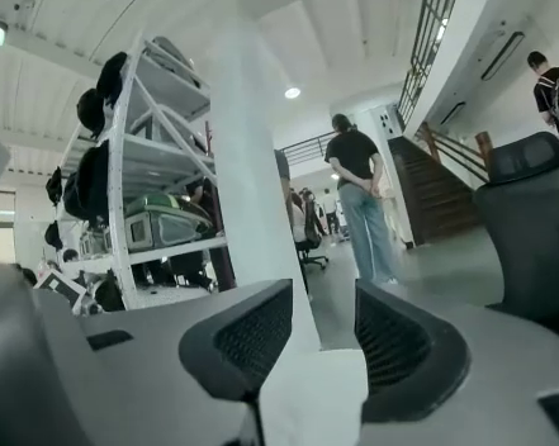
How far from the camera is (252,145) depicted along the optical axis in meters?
0.84

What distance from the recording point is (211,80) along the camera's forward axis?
0.89 metres

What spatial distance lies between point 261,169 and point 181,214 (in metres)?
0.40

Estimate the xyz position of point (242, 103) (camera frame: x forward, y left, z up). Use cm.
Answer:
(80.5, 19.7, 55.2)

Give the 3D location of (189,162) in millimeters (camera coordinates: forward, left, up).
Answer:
(966, 483, 297)

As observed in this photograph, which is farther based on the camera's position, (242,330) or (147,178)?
(147,178)

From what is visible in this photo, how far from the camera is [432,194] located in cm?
255.7

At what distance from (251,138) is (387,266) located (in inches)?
56.77

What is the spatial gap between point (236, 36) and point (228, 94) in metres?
0.42

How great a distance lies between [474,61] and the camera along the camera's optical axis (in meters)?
1.30

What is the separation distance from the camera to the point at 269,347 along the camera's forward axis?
9.9 centimetres

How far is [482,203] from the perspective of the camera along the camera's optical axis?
0.50 meters

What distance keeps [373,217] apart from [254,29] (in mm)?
1748

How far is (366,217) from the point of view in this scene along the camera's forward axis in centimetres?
148.6

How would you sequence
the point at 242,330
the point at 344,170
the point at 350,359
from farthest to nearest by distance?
the point at 344,170
the point at 350,359
the point at 242,330

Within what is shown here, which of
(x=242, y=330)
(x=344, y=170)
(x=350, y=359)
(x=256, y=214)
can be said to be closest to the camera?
(x=242, y=330)

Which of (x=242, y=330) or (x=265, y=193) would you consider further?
(x=265, y=193)

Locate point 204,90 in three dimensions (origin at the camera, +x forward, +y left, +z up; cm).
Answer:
(96.0, 47.8, 74.5)

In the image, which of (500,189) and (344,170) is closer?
(500,189)

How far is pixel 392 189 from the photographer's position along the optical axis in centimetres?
219.5

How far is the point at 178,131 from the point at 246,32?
824 mm

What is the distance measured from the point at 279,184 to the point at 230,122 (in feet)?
1.30

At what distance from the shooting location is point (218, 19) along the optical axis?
0.87 m
